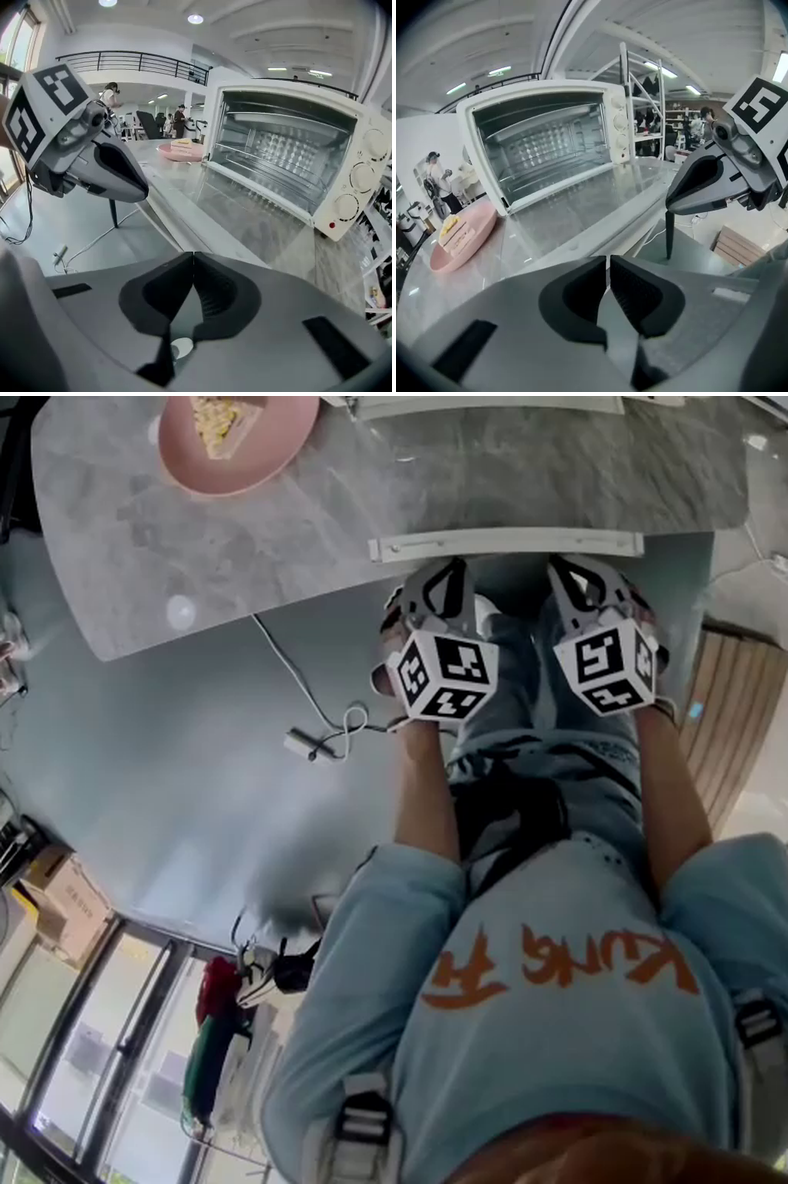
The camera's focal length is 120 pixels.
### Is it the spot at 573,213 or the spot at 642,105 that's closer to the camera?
The spot at 573,213

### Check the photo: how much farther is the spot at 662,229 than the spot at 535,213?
71.5 cm

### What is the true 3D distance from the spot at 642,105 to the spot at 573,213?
162.5 cm

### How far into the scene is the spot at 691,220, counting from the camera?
120.9 cm

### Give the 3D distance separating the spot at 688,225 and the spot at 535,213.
169.0 cm

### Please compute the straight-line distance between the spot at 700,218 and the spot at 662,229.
86.3 cm

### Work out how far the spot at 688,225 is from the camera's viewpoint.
117.2 cm

